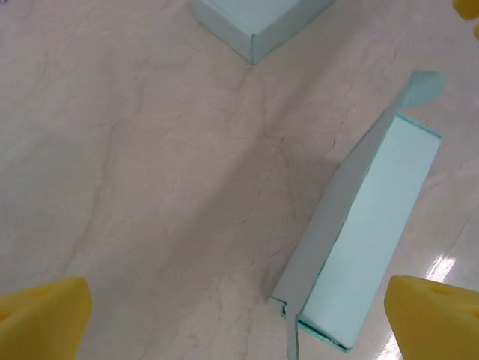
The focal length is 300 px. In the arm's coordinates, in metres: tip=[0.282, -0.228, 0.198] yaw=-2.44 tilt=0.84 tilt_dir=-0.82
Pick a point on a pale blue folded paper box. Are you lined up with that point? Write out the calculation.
Pale blue folded paper box: pixel (367, 225)
Going straight down, the gripper lands at: (247, 297)
Offset right in the picture ≈ 0.073 m
Offset up in the picture ≈ 0.038 m
Picture right, in the arm's axes = (cos(yaw), sin(yaw)) = (cos(-2.44), sin(-2.44)) = (-0.764, -0.645)
Picture up, in the arm's axes = (-sin(yaw), cos(yaw)) = (0.645, -0.764)
Move = offset right × picture right + offset up × picture up = 0.073 × (-0.764, -0.645) + 0.038 × (0.645, -0.764) = (-0.031, -0.076) m
New position = tip + move = (0.282, -0.228) + (-0.031, -0.076) = (0.251, -0.304) m
Distance to move = √((-0.031)² + (-0.076)²) = 0.082 m
Lined up (within 0.02 m)? 0.082 ≥ 0.02, so no
